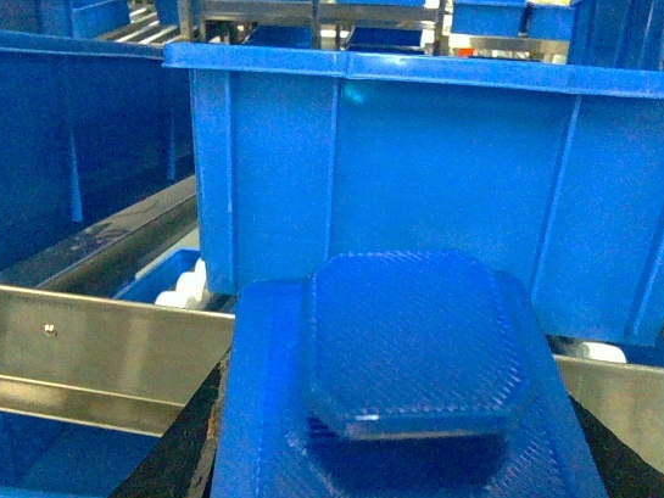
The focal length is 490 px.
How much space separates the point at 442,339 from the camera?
0.065 m

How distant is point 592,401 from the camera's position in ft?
0.871

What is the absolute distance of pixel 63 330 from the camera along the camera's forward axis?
1.027 feet

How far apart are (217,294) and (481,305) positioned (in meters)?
0.307

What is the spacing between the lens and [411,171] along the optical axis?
0.299 m

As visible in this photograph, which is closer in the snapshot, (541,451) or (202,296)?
(541,451)

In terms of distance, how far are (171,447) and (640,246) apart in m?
0.314

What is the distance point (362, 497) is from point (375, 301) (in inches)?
0.97

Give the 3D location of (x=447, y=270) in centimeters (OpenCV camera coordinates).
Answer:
(1.7, 0.3, 7.4)

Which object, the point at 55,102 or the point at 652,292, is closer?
the point at 652,292

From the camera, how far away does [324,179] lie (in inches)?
12.13

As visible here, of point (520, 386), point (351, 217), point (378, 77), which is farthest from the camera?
point (351, 217)

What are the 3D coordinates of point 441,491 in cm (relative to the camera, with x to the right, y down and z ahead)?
(1.4, 3.0, 6.1)

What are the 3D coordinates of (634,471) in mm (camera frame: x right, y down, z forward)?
(40, 30, 65)

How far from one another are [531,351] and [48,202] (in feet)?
1.422

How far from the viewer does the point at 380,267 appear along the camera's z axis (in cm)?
7.3

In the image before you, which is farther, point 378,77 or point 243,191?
point 243,191

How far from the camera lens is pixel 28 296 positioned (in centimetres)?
29.3

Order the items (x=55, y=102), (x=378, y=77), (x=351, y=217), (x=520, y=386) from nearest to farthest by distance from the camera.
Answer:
(x=520, y=386), (x=378, y=77), (x=351, y=217), (x=55, y=102)

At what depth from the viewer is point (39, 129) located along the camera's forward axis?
37.9 cm

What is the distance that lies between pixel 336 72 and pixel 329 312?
0.769ft

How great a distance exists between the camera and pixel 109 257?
39.0 cm

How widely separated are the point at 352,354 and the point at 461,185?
252mm
